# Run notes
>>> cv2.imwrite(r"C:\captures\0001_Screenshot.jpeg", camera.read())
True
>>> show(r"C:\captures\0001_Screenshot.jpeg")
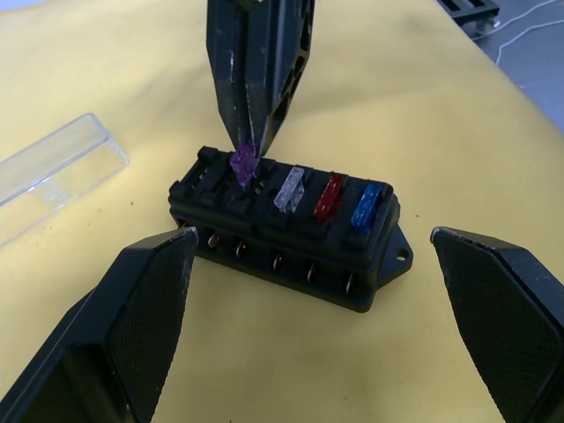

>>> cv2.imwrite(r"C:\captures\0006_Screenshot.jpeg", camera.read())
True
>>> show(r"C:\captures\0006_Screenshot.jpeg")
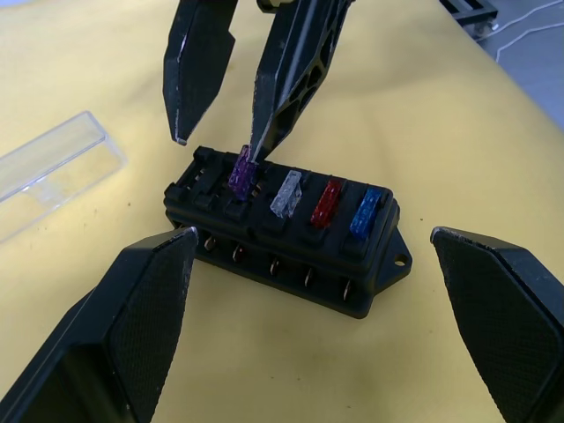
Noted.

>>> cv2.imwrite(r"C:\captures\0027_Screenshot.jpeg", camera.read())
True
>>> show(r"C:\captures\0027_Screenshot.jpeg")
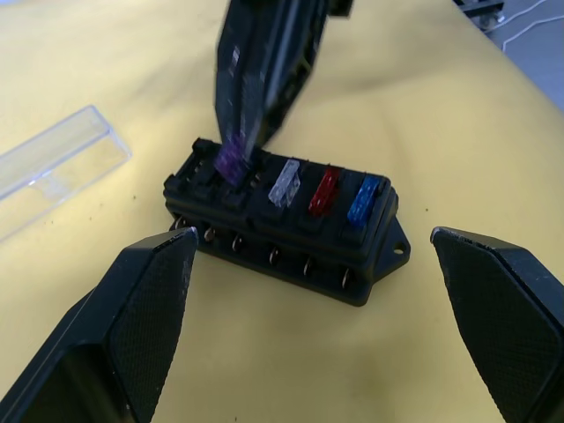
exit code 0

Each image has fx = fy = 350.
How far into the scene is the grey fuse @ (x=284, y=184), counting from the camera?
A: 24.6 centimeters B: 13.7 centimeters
B
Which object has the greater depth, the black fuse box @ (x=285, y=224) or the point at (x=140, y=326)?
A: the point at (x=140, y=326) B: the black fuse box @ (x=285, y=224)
B
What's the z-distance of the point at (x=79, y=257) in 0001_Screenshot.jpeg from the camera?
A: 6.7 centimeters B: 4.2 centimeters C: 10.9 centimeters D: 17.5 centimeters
D
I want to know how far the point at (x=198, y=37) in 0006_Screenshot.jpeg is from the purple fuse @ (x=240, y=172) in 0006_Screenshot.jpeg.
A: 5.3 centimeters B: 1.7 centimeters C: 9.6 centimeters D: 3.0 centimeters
A
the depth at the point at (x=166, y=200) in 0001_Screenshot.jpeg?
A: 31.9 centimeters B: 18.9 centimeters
B
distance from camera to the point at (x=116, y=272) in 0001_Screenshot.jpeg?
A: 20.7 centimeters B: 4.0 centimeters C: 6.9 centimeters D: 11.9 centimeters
C
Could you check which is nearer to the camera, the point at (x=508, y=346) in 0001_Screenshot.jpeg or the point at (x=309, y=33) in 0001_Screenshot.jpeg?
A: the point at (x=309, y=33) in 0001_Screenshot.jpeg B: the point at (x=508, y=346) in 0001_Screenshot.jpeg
B
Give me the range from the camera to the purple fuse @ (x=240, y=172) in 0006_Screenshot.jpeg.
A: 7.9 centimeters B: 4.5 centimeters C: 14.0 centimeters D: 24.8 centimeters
C
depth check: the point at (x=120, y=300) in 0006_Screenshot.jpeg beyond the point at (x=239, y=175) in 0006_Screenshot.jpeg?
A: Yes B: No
B
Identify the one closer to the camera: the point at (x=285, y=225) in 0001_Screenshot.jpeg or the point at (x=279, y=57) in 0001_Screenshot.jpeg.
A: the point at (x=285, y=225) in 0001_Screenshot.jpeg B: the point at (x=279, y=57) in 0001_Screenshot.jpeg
B
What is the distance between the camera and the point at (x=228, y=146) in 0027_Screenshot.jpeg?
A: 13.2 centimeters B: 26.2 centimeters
A
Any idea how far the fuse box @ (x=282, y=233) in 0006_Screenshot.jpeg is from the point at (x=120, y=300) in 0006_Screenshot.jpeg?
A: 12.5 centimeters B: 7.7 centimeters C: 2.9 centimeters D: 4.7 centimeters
B
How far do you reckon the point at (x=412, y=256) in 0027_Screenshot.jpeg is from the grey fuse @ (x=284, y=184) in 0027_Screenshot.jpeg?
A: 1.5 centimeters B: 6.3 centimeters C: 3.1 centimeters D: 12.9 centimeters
B
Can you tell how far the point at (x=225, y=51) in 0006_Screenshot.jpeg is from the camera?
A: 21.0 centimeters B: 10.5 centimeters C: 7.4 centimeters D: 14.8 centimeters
D
